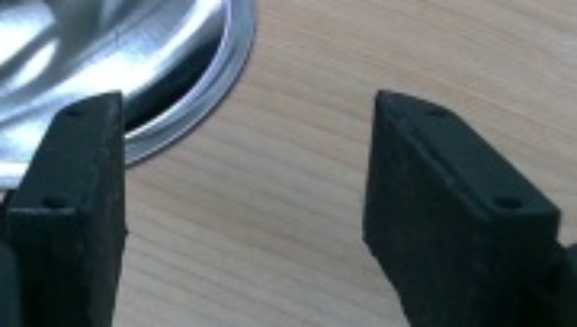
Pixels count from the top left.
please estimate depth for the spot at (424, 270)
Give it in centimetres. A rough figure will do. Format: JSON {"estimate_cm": 9}
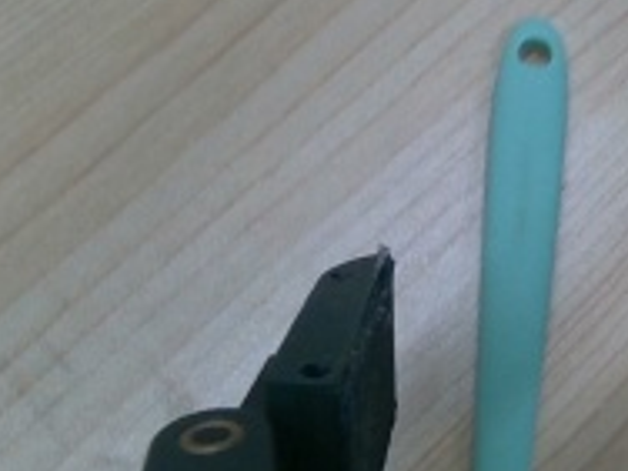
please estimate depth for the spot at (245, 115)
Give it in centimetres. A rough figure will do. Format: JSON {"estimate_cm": 16}
